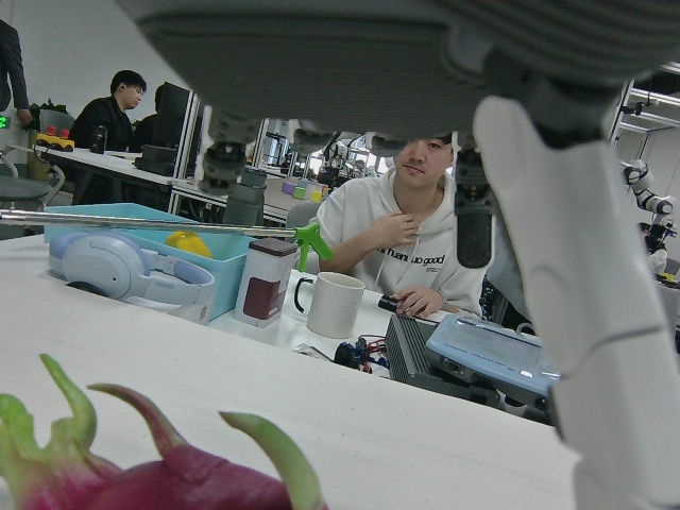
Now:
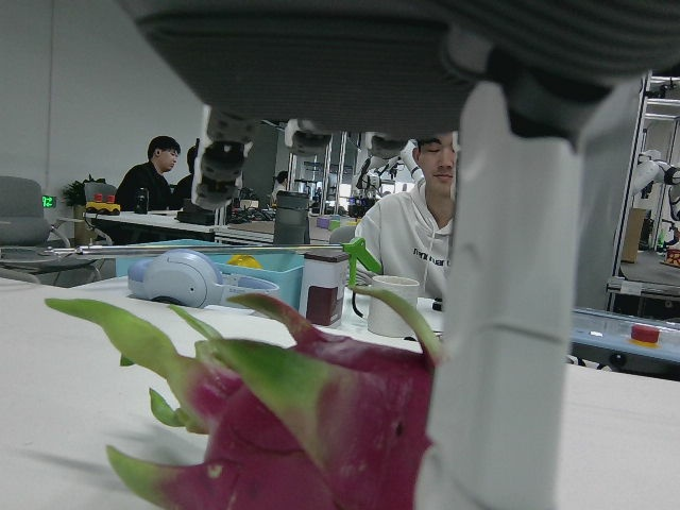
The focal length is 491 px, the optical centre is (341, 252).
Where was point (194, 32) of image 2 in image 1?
on the gripper
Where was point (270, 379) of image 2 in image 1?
out of view
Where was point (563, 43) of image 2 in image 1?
on the gripper
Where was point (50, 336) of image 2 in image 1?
out of view
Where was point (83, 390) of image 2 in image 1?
out of view
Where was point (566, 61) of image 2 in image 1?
on the gripper
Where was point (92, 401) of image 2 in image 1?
out of view
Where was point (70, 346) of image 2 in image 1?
out of view
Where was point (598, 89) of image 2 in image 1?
on the gripper
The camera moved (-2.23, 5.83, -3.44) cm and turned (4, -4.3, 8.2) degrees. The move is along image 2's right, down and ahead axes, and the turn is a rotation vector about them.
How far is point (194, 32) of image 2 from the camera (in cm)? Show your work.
Match in image 1: it moves with the camera, so can't triangulate
Depth ≈ 7.5 cm
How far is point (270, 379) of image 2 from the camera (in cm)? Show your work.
Match in image 1: out of view, so can't triangulate
Depth ≈ 13.8 cm
